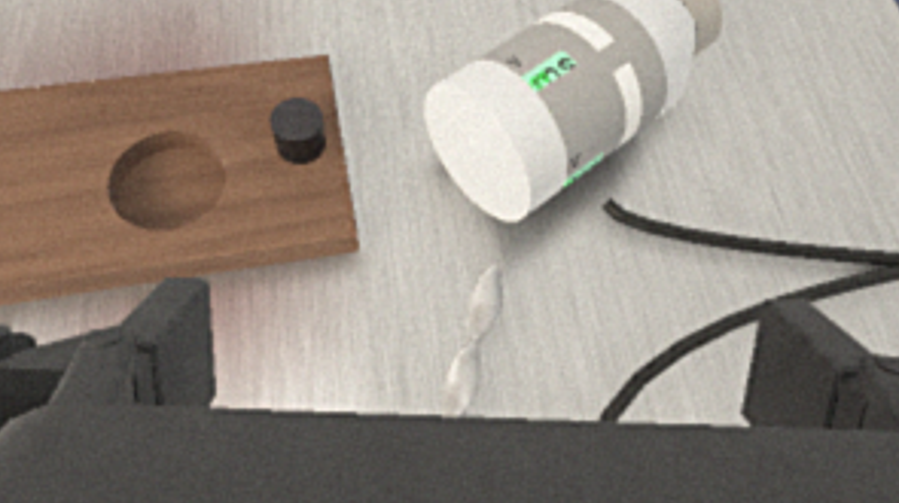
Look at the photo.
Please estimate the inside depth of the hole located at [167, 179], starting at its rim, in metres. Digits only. 0.01
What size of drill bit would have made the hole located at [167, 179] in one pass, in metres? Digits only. 0.04
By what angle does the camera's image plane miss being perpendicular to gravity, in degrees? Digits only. 25
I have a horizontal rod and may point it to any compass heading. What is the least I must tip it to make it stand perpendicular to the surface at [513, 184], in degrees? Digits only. 1
